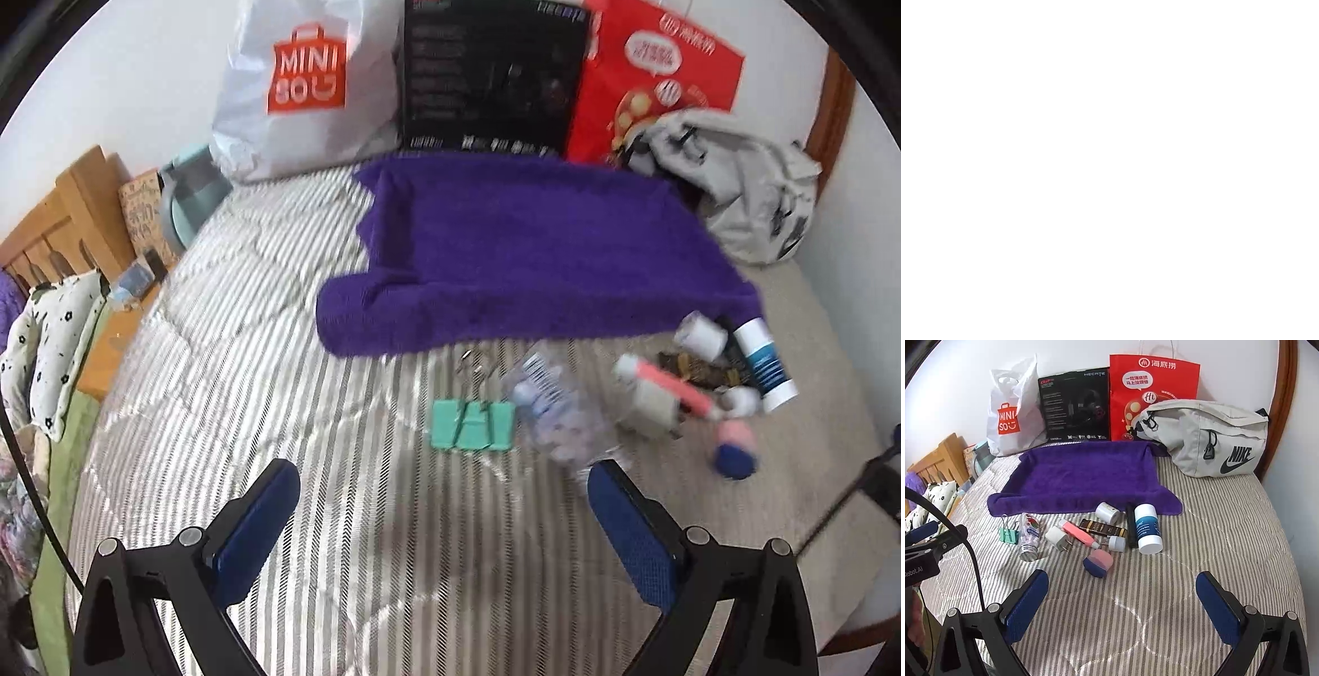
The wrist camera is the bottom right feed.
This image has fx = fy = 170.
Q: Depth ordering question: the sponge located at column 1098, row 562 in front of the grey waist bag located at column 1206, row 437 relative to the camera? Yes or no?
A: yes
Q: camera to the surface at column 1075, row 573 distance pls
Report lengths in mm.
A: around 237 millimetres
Q: Who's farther from the camera here, the surface at column 1181, row 589 or the surface at column 1218, row 445?
A: the surface at column 1218, row 445
Q: Work out how far the surface at column 1230, row 533 is from the camera's viewpoint. Report lengths in mm.
A: around 266 millimetres
Q: Please tell me the depth of the surface at column 1070, row 444 as seen from the camera. Report lengths in mm.
A: around 438 millimetres
Q: Depth order question: does the surface at column 992, row 504 come after the surface at column 1192, row 650 going away from the camera? Yes or no?
A: yes
Q: What is the direct line distance between the grey waist bag located at column 1206, row 437 and the sponge located at column 1098, row 562 (mm)?
A: around 319 millimetres
